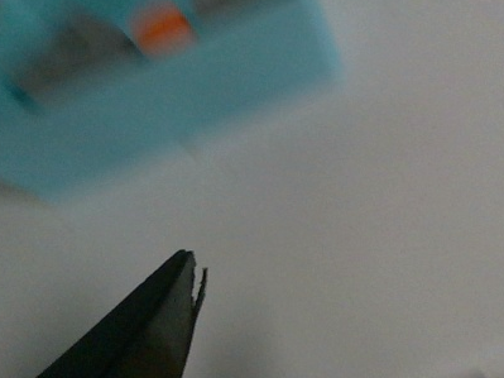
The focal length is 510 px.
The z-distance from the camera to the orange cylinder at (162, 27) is 40.7cm.
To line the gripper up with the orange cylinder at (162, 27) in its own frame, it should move 14.4cm left and 5.4cm down.
